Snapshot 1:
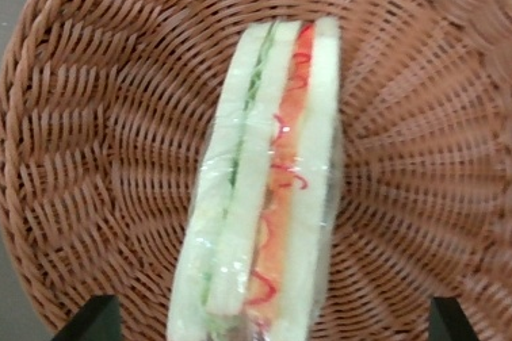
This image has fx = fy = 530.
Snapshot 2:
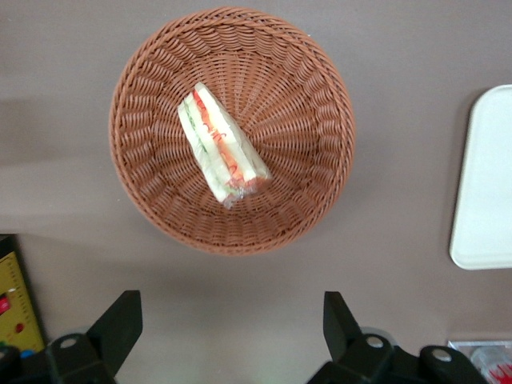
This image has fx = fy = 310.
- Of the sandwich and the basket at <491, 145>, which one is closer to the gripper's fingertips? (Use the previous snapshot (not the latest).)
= sandwich
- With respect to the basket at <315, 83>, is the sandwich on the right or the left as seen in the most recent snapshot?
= left
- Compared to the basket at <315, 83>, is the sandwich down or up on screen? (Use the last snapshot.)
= down
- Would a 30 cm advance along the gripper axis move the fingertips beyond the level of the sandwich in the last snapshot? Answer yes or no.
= Yes.
